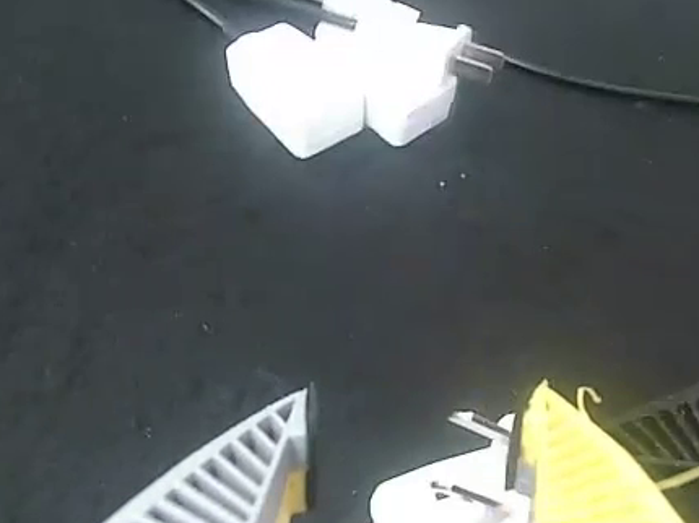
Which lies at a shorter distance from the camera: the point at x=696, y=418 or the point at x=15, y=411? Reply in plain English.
It's the point at x=696, y=418.
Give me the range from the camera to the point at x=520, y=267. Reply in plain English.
9.6 inches from the camera.
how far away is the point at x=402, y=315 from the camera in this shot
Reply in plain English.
Depth: 9.2 inches.
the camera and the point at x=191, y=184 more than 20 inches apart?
Nope.
